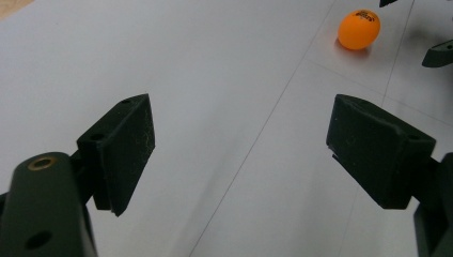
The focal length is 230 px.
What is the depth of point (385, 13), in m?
0.304
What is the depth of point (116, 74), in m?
0.222
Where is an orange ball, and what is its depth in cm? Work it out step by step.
Position in the image: (359, 29)
Edge pixels: (346, 16), (372, 42)
Size in pixels = √((372 − 346)² + (42 − 16)²) = 37 px
True size ≈ 3.8 cm
Depth = focal length × true size ÷ size in pixels = 230 × 3.8 ÷ 37 = 23.6 cm
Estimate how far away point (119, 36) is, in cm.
24.6
